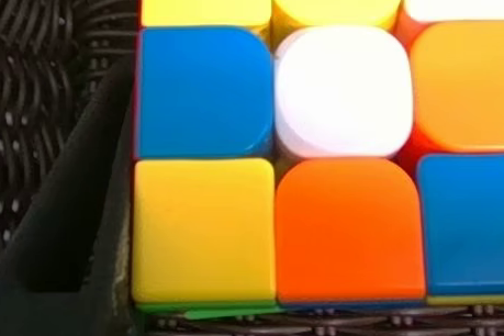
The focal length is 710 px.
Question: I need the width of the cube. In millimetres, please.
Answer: My estimate is 19 mm.

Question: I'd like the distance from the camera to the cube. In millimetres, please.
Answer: The camera is 98 mm from the cube.

